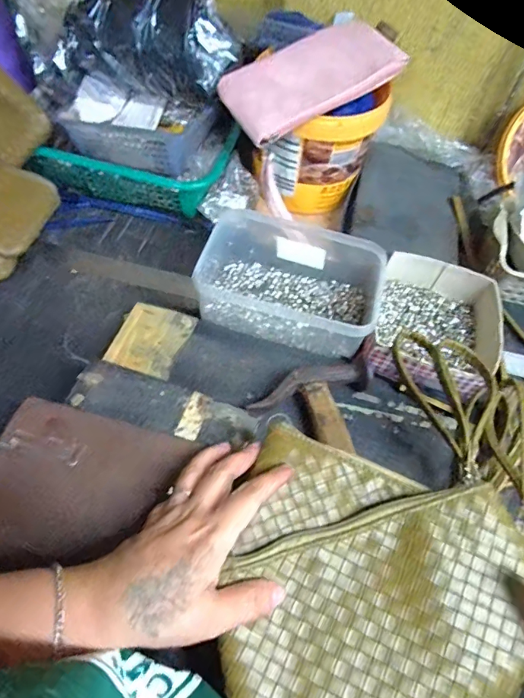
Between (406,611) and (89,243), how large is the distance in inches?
20.19

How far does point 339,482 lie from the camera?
0.325 meters

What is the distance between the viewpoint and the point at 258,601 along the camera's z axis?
26.2 cm

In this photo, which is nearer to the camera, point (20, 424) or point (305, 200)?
point (20, 424)

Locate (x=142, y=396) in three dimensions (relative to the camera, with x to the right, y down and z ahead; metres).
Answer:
(-0.107, 0.042, 0.401)

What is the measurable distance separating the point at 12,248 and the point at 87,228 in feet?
0.343

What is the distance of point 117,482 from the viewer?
0.344m

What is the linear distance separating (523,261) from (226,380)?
385mm

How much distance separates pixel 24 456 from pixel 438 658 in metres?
0.313

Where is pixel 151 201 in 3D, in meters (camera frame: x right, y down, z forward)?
(-0.149, -0.198, 0.599)

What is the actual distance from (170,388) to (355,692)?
25.8cm

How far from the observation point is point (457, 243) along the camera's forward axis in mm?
585

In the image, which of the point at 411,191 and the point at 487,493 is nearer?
the point at 487,493

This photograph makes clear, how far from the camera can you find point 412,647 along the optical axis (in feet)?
0.885

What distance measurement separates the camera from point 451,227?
23.65 inches

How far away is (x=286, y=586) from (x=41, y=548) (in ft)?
0.570

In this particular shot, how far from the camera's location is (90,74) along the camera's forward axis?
21.85 inches

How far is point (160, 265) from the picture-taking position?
0.563m

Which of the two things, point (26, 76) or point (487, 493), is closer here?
point (487, 493)

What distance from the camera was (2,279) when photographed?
0.512 meters

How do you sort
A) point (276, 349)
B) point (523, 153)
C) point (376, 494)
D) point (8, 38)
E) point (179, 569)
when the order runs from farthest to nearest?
point (523, 153)
point (8, 38)
point (276, 349)
point (376, 494)
point (179, 569)

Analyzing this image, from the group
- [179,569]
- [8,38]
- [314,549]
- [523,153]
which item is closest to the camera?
[179,569]

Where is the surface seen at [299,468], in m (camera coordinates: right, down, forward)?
(0.027, 0.085, 0.322)
